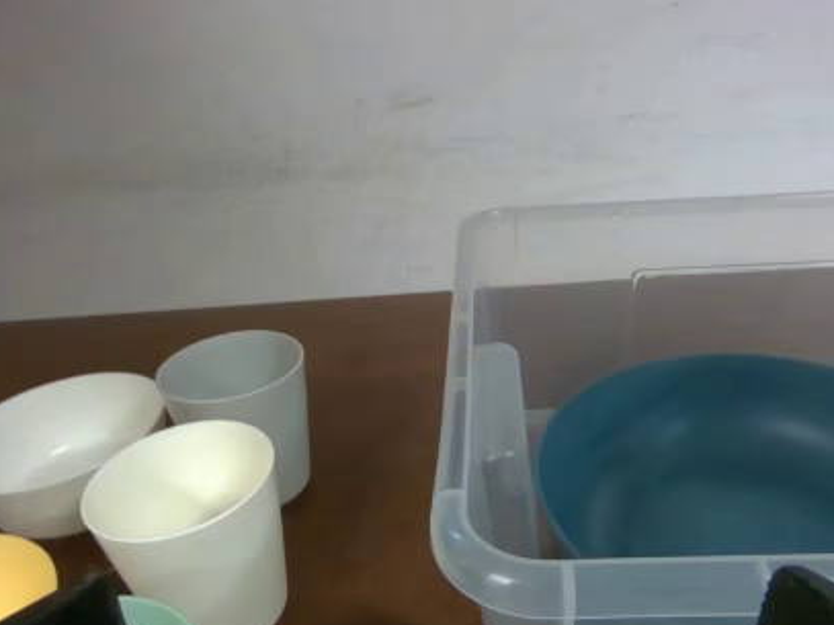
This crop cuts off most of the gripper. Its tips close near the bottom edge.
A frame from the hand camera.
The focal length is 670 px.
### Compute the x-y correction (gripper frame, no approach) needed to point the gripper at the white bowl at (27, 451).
0.261 meters left, 0.151 meters down

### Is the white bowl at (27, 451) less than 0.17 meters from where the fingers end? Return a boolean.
False

